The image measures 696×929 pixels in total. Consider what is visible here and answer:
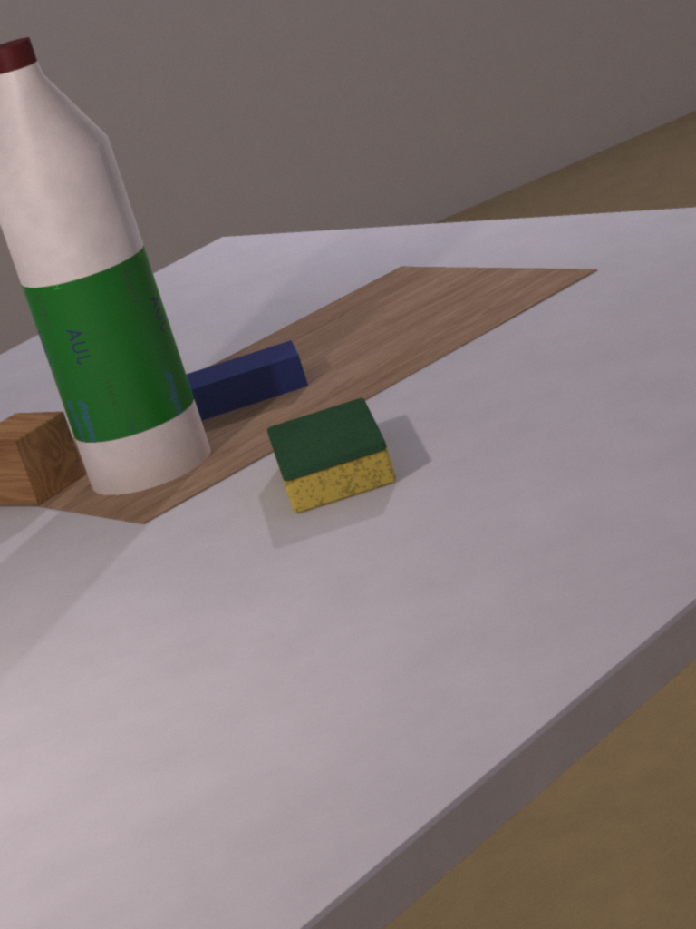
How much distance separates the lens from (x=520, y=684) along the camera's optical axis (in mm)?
1151

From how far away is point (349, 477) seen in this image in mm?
1470

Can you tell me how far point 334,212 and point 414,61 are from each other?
35.4 cm

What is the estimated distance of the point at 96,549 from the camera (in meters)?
1.524

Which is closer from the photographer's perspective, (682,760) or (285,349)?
(285,349)

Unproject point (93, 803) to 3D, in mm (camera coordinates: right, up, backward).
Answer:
(-127, -169, -1165)

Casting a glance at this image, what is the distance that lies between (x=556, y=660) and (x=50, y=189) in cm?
55.4

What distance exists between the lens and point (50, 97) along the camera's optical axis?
154.6 centimetres

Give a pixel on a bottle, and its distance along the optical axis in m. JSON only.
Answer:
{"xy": [91, 287], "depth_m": 1.559}

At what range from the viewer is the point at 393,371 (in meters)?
1.696

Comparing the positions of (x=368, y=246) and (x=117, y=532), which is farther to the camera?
(x=368, y=246)

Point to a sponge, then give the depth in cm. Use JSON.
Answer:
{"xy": [331, 455], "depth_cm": 147.0}

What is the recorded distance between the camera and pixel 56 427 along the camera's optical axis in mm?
1656

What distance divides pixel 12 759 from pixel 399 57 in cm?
364.7

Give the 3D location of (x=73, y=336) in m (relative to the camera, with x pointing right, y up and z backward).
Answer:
(-0.185, 0.087, -1.572)

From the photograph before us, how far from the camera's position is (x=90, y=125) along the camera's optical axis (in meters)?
1.560

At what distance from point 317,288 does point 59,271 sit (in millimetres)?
463

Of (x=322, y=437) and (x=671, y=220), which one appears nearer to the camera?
(x=322, y=437)

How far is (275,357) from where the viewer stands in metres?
1.727
